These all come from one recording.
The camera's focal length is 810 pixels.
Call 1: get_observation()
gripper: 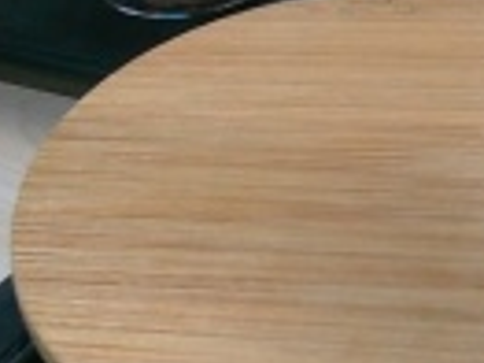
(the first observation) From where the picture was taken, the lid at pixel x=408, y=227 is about 2.5 in away.
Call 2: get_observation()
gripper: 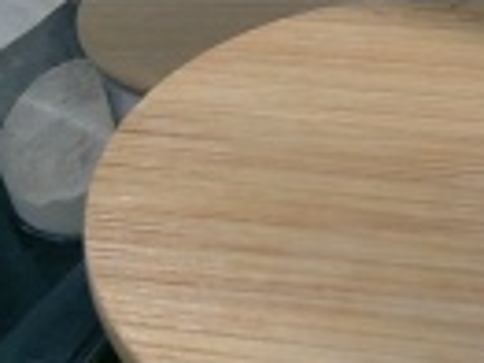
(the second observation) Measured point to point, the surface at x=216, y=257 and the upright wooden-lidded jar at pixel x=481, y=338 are 0.8 in apart.
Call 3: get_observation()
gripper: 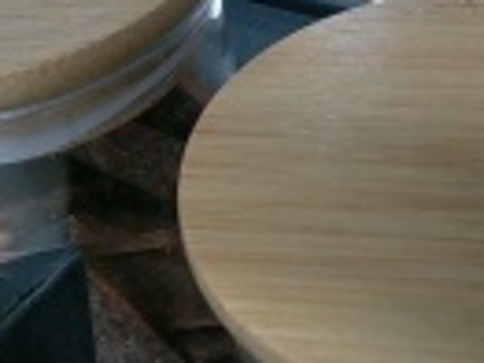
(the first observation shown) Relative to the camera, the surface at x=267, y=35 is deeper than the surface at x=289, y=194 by 0.9 in.
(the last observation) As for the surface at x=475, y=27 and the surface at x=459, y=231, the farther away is the surface at x=475, y=27.
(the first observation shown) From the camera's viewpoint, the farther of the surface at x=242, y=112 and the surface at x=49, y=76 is the surface at x=49, y=76.
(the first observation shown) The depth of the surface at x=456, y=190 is 2.6 in.
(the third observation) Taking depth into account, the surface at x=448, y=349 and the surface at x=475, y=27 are 2.0 in apart.
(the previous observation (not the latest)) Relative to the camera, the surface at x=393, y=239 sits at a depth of 2.3 in.
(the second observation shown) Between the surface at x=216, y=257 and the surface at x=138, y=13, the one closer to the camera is the surface at x=216, y=257.
